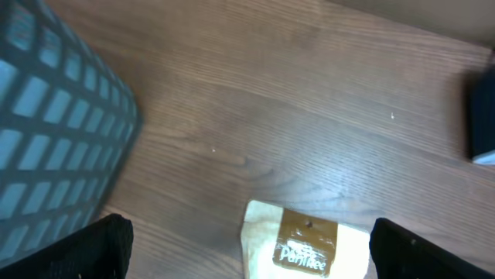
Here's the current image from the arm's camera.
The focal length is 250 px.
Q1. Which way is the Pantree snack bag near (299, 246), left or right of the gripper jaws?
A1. Right for the Pantree snack bag near (299, 246).

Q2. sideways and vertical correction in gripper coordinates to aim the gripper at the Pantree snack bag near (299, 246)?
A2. Shift 2.3 in right and 6.5 in down.

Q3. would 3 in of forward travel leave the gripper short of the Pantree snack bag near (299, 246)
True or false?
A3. true

